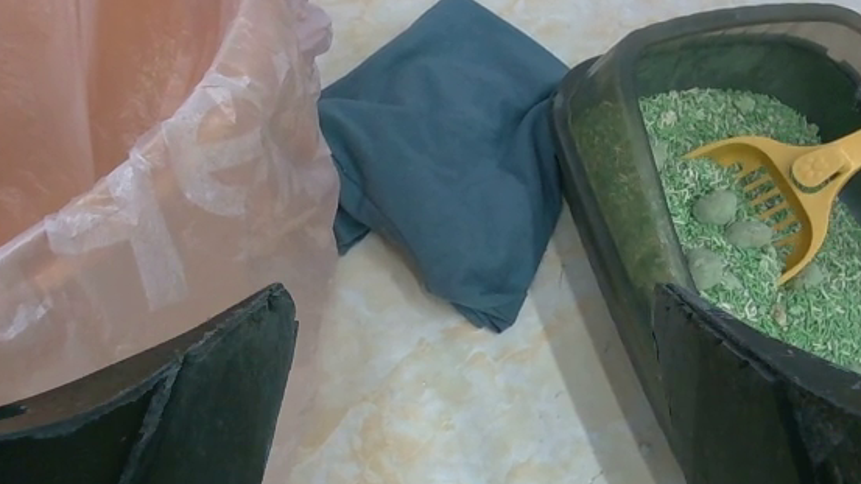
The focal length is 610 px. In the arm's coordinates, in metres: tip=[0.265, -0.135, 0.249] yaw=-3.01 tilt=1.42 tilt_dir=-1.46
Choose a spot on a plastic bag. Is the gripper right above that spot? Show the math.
Plastic bag: at (153, 181)
Going straight down, the gripper lands at: (423, 467)
Error right in the picture ≈ -0.077 m
Error up in the picture ≈ 0.020 m
Picture right, in the arm's axes = (cos(yaw), sin(yaw)) = (cos(-3.01), sin(-3.01)) = (-0.991, -0.131)
Picture up, in the arm's axes = (-sin(yaw), cos(yaw)) = (0.131, -0.991)
Move = error right * picture right + error up * picture up = -0.077 * (-0.991, -0.131) + 0.020 * (0.131, -0.991) = (0.079, -0.010) m
Target = tip + move = (0.265, -0.135) + (0.079, -0.010) = (0.344, -0.145) m
Length of the move = sqrt(0.079^2 + (-0.010)^2) = 0.080 m
Lined up (within 0.02 m)? 0.080 >= 0.02, so no
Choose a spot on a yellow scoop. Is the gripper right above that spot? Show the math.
Yellow scoop: at (793, 182)
Going straight down, the gripper lands at: (423, 467)
Error right in the picture ≈ 0.218 m
Error up in the picture ≈ 0.160 m
Picture right, in the arm's axes = (cos(yaw), sin(yaw)) = (cos(-3.01), sin(-3.01)) = (-0.991, -0.131)
Picture up, in the arm's axes = (-sin(yaw), cos(yaw)) = (0.131, -0.991)
Move = error right * picture right + error up * picture up = 0.218 * (-0.991, -0.131) + 0.160 * (0.131, -0.991) = (-0.195, -0.187) m
Target = tip + move = (0.265, -0.135) + (-0.195, -0.187) = (0.070, -0.322) m
Length of the move = sqrt((-0.195)^2 + (-0.187)^2) = 0.270 m
Lined up (within 0.02 m)? 0.270 >= 0.02, so no
